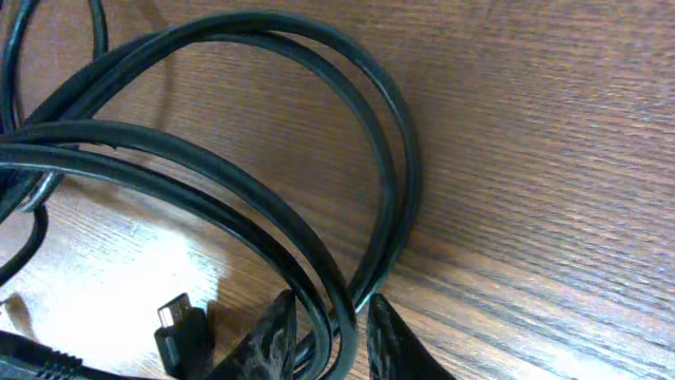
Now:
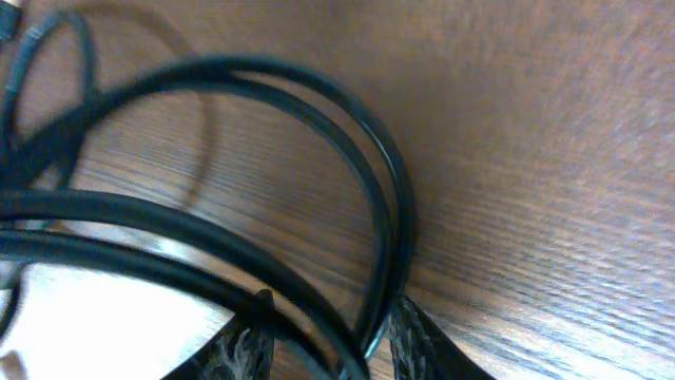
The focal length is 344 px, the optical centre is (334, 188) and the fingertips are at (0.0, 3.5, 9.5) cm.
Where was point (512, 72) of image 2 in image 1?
[528, 52]
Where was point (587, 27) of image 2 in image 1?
[602, 11]
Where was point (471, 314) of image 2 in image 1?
[484, 283]
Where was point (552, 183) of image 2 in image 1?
[563, 159]
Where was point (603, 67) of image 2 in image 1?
[618, 48]
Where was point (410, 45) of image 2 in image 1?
[431, 26]
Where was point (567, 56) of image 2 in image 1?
[583, 38]
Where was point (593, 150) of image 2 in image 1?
[605, 127]
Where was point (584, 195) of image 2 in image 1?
[595, 170]
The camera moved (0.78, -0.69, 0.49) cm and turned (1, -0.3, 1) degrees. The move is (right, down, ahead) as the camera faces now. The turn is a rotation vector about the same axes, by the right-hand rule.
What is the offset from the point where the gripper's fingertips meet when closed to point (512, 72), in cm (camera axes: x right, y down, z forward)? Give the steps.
Match in image 1: (528, 52)
Lens distortion: small
Without the rotation = (528, 52) rotated by (-1, 0.3, -1) degrees = (527, 55)
Shift in y = 55 - 72 = -17 px
Pixels from centre = 55 - 188 = -133 px
Depth = (focal length × move down - pixels from centre × move ahead) / shift = (344 × (-0.69) - (-133) × 0.49) / (-17) = (-237.36 - (-65.17)) / (-17) = -172.19 / (-17) = 10.1 cm
Right of the camera = (x - centre x) × depth / focal length = (512 - 334) × 10.1 / 344 = 5.2 cm
Down from the camera = (y - centre y) × depth / focal length = (72 - 188) × 10.1 / 344 = -3.4 cm
From the fingertips = (right, down, depth) - fingertips = (5.2, -3.4, 10.1) - (0.0, 3.5, 9.5) = (5.2, -6.9, 0.6) cm
Between the fingers? no
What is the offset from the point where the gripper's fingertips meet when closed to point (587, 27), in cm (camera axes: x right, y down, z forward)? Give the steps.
Match in image 1: (602, 11)
Lens distortion: small
Without the rotation = (602, 11) rotated by (-1, 0.3, -1) degrees = (599, 13)
Shift in y = 13 - 27 = -14 px
Pixels from centre = 13 - 188 = -175 px
Depth = (focal length × move down - pixels from centre × move ahead) / shift = (344 × (-0.69) - (-175) × 0.49) / (-14) = (-237.36 - (-85.75)) / (-14) = -151.61 / (-14) = 10.8 cm
Right of the camera ≈ 8.1 cm
Down from the camera ≈ -5.1 cm
From the fingertips = (right, down, depth) - fingertips = (8.1, -5.1, 10.8) - (0.0, 3.5, 9.5) = (8.1, -8.6, 1.3) cm
Between the fingers? no
